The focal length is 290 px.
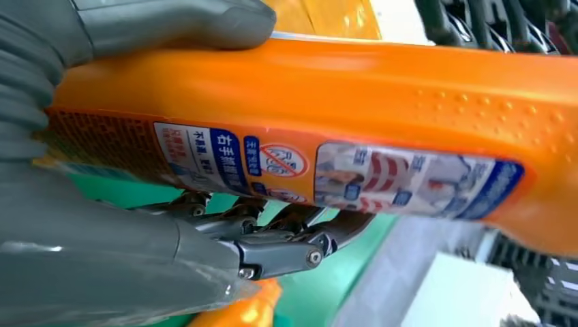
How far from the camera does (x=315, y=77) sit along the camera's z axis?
0.10 meters

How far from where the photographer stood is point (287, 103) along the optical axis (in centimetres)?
10.5

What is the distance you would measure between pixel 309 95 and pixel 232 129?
3.2 centimetres

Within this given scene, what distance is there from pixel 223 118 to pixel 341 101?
0.04 metres

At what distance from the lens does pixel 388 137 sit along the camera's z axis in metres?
0.10

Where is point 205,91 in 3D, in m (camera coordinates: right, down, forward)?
(-0.031, -0.028, 0.108)

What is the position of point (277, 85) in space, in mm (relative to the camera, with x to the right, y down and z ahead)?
(-4, -30, 106)

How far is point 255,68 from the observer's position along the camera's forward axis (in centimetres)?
10.7

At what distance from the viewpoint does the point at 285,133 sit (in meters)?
0.11

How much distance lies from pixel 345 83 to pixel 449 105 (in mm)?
35

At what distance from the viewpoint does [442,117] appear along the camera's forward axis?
9.6cm

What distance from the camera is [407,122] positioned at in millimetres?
99

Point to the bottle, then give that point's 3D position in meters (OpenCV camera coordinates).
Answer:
(383, 103), at (0.032, -0.022, 0.100)

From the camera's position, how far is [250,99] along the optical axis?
108 mm

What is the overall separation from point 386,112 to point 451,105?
0.068ft
